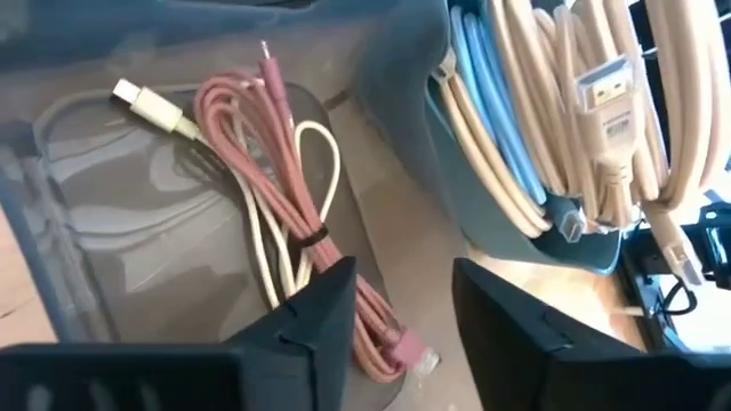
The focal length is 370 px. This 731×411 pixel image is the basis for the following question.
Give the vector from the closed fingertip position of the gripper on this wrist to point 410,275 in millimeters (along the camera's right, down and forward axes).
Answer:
(15, 21, 113)

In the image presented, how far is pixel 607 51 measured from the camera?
13.5cm

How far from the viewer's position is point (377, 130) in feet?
0.72

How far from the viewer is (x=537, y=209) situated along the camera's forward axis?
0.21 meters

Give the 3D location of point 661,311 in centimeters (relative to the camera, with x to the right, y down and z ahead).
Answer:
(37.1, 12.9, 46.3)

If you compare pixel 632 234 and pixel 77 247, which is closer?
pixel 77 247

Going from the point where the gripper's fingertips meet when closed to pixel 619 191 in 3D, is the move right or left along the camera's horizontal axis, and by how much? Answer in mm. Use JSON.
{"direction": "right", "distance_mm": 95}

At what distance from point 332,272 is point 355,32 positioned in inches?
6.89

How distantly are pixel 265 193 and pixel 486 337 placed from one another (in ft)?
0.35

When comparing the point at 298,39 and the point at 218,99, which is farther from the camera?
the point at 298,39

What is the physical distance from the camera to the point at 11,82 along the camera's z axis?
116mm

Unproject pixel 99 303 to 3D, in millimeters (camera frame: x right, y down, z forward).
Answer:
(-90, 32, 123)

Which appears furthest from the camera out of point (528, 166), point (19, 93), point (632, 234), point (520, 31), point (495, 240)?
point (632, 234)

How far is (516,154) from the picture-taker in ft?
0.60

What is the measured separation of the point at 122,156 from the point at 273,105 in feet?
0.19

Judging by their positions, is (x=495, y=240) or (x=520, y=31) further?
(x=495, y=240)

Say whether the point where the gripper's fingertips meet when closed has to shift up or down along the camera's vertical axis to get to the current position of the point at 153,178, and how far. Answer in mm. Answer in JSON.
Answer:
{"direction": "up", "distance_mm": 31}

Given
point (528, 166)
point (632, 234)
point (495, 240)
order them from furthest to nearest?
1. point (632, 234)
2. point (495, 240)
3. point (528, 166)

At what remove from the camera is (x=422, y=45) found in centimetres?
15.9

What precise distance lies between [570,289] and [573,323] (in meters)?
0.34

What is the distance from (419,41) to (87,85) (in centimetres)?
12.9

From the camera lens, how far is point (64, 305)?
0.384 feet

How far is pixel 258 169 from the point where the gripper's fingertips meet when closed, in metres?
0.08

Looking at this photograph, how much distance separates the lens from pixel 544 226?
0.22m

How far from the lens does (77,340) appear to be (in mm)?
118

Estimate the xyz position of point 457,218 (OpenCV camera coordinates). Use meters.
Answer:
(0.059, 0.006, 0.247)

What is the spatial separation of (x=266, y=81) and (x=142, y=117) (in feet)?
0.16
